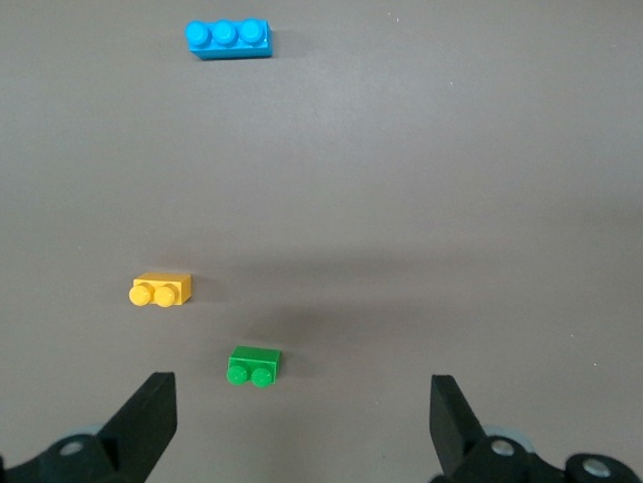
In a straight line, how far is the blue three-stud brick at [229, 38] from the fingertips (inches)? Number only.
17.5
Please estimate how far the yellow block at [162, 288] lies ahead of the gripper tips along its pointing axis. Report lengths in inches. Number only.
14.7
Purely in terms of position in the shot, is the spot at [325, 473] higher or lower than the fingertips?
lower
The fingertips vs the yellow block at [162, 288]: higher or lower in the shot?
lower
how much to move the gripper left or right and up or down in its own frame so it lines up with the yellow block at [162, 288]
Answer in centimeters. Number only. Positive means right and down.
-20.5, 5.7
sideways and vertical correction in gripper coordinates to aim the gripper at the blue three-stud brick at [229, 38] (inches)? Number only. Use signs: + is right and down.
-4.3, -9.6
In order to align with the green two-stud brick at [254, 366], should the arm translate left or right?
left
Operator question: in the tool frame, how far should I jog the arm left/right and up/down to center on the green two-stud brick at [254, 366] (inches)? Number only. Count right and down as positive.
-3.6, 6.3
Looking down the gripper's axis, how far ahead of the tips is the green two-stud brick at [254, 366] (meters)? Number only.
0.381
